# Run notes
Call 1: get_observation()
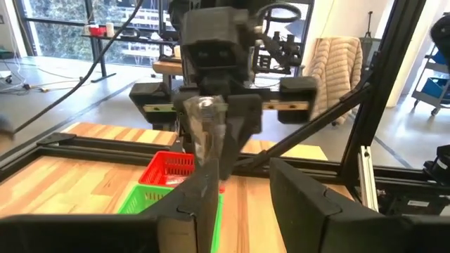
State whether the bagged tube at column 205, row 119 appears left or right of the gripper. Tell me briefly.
Left, judging by the image.
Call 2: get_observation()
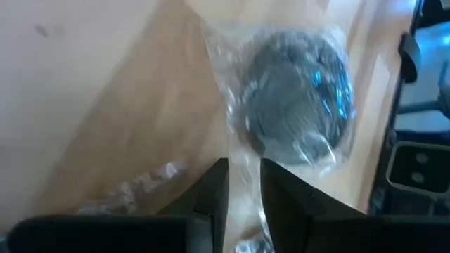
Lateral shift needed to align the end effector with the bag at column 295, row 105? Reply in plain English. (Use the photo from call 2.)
3.0 centimeters right to line up with the bag at column 295, row 105.
